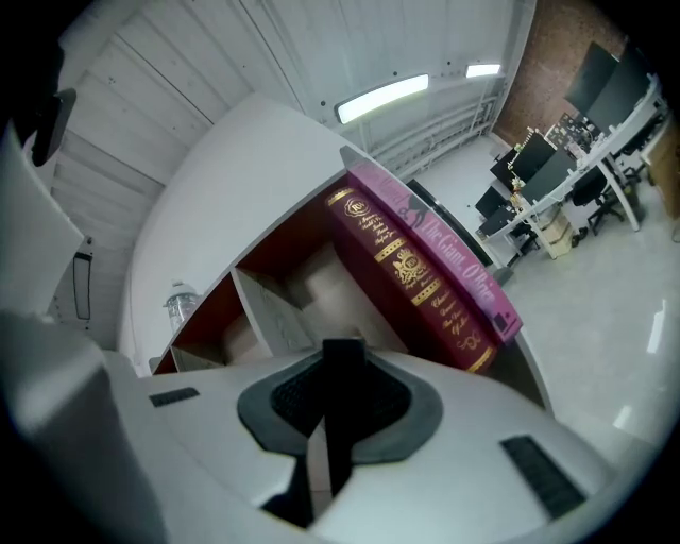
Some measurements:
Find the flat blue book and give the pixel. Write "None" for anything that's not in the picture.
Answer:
None
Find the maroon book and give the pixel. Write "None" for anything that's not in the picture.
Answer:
(409, 277)
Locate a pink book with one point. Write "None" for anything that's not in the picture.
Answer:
(456, 255)
